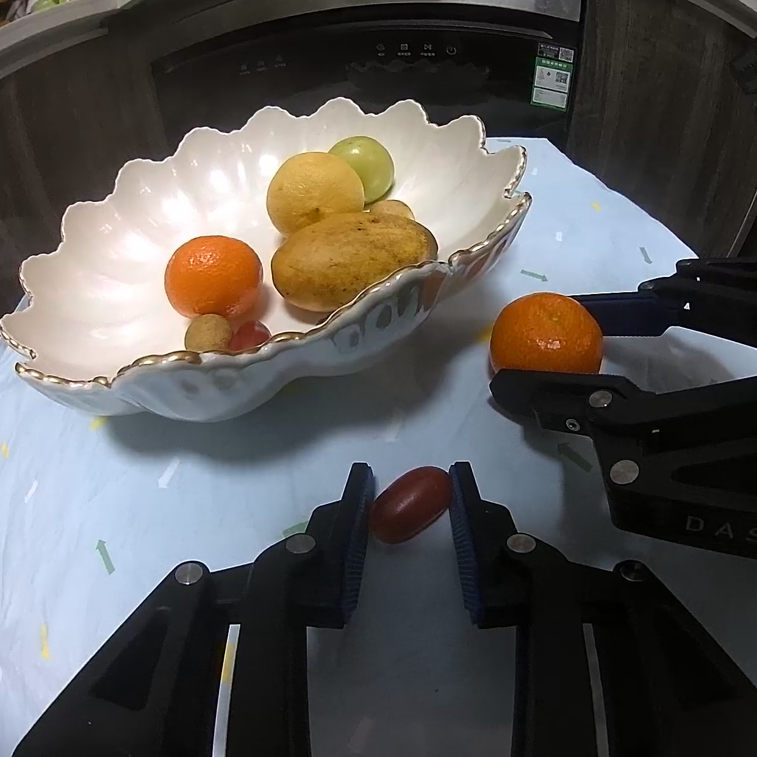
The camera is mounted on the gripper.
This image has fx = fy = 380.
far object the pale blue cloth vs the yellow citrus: The yellow citrus
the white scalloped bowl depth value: 16 cm
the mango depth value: 15 cm
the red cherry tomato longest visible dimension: 3 cm
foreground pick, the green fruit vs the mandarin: The mandarin
